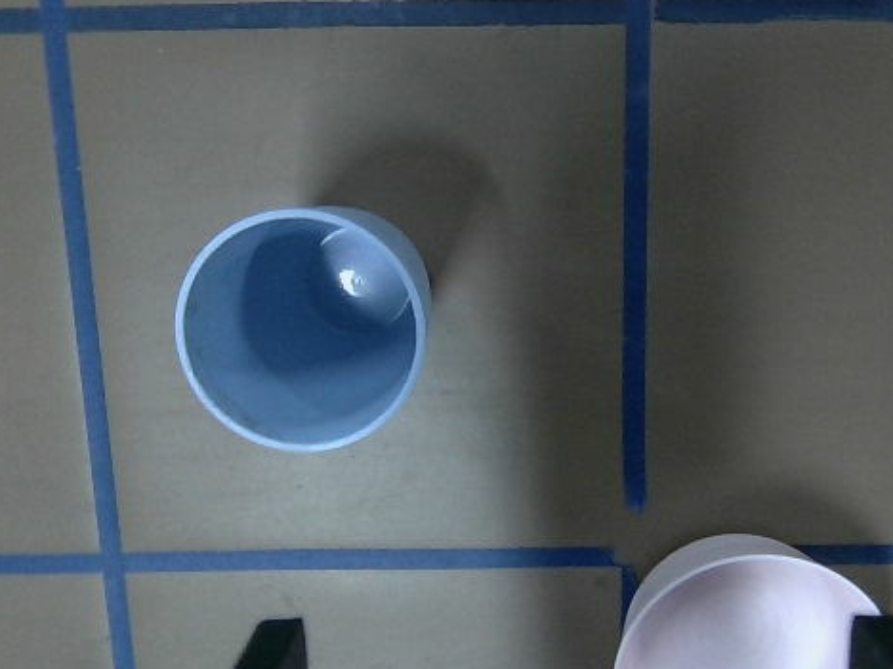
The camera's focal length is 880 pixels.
**Measured only along the gripper's pointing direction, how far away from the fingertips is the cup at [306, 302]? Give it in inches. Just the number.**
8.8

**How far across, left or right, is the cup at [306, 302] from the jaws? Give it in inches. Just the number. Count right as positive.**
-4.0

